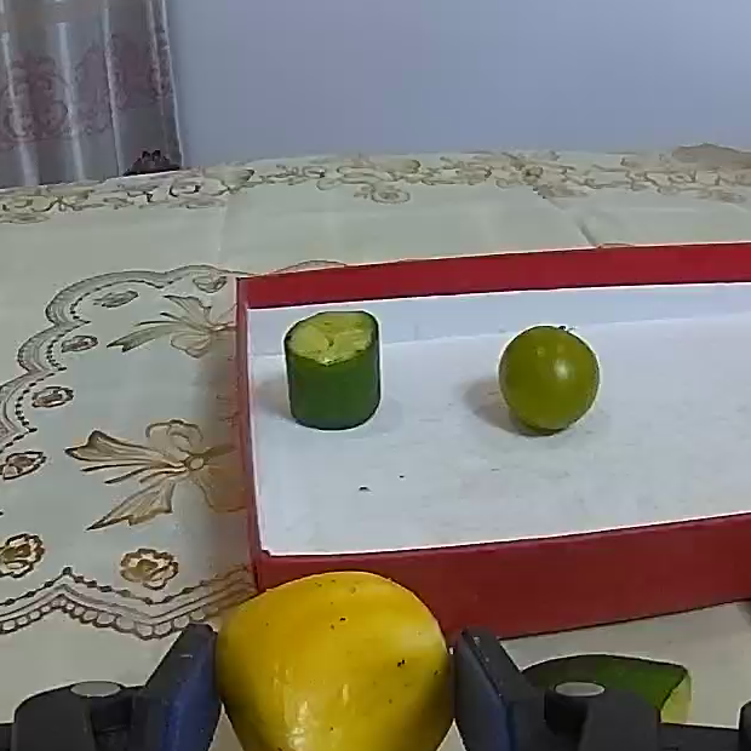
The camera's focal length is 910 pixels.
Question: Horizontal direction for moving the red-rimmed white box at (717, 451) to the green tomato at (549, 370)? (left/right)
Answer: Left.

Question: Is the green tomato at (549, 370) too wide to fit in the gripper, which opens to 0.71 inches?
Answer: Yes.

